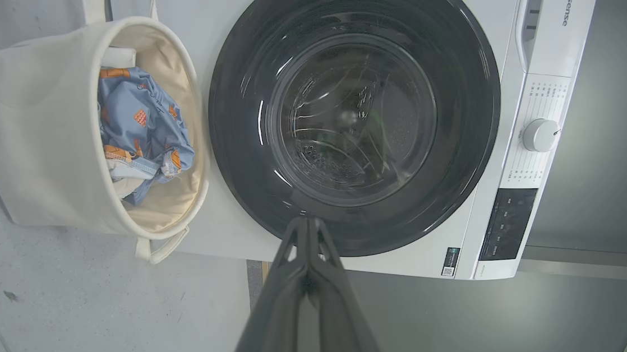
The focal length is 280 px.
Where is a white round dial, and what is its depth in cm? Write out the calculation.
Location: (539, 135)
Edges: (534, 151), (546, 120)
Size in the image = √((546 − 534)² + (151 − 120)²) = 33 px
Physical size ≈ 5.0 cm
Depth = focal length × physical size / size in the image = 280 × 5.0 / 33 = 42.4 cm
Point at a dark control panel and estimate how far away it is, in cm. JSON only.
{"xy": [504, 224], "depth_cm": 49.8}
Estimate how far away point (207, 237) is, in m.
0.627
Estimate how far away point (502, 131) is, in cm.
44.2
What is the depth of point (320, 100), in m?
0.506
